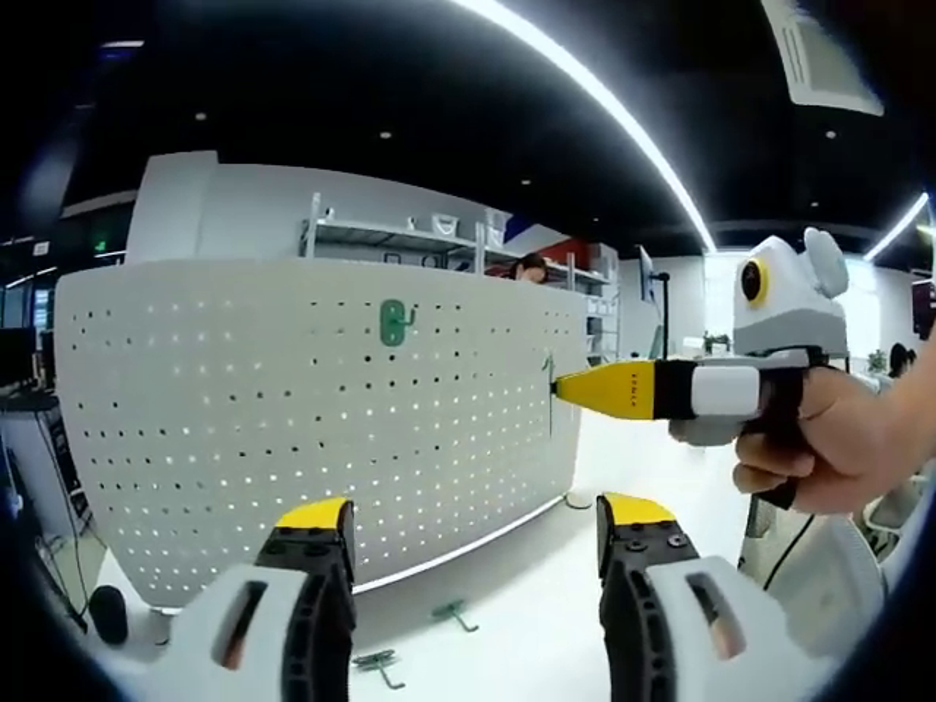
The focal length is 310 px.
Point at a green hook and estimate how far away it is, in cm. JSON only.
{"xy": [394, 322], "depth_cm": 29.0}
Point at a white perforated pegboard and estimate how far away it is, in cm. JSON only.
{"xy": [263, 424], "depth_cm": 21.9}
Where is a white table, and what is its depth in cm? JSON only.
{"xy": [512, 614], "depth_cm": 25.7}
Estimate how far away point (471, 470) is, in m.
0.37
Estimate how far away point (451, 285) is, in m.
0.33
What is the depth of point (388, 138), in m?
2.16
